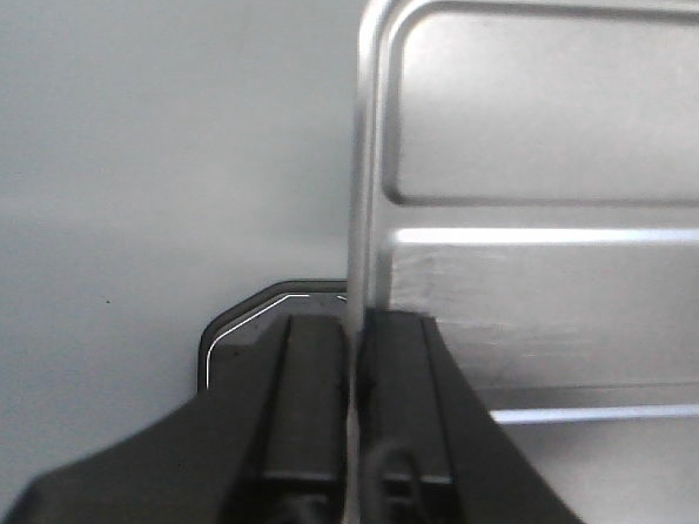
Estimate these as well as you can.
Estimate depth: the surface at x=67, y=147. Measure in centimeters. Depth: 89.7 cm.
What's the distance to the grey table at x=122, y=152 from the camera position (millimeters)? Close to 890 mm.
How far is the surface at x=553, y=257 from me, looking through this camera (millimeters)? 155 mm.
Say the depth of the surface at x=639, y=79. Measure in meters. It's about 0.144 m away.
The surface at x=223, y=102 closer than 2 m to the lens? Yes
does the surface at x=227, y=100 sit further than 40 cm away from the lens Yes
